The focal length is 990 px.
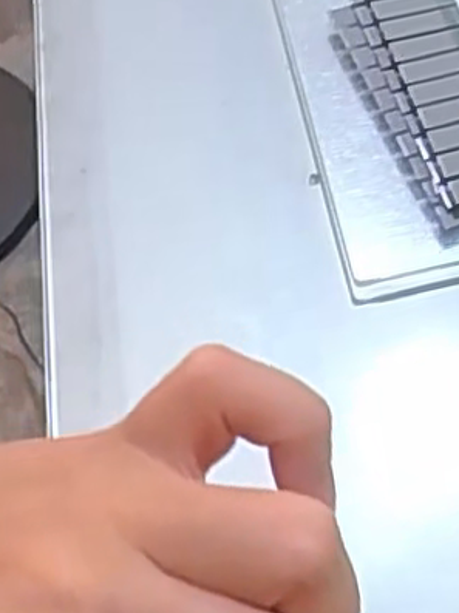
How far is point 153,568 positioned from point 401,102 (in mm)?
146

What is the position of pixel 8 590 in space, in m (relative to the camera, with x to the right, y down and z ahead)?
(-0.035, 0.046, 0.165)

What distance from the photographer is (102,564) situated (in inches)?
6.53

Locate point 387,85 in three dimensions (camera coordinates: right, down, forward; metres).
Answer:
(0.042, -0.059, 0.261)

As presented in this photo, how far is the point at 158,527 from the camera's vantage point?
169mm

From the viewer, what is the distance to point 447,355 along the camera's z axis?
0.235m

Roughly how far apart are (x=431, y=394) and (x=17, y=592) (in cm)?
10.8

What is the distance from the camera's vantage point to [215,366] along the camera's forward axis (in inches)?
7.15

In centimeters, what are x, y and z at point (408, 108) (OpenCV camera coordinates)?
(4.7, -5.2, 25.6)

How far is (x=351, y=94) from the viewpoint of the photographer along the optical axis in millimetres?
267

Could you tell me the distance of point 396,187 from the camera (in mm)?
252

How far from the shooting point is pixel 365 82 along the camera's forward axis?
265mm

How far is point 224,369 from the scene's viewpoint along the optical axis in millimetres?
182

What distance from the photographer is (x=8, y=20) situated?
131.1 cm
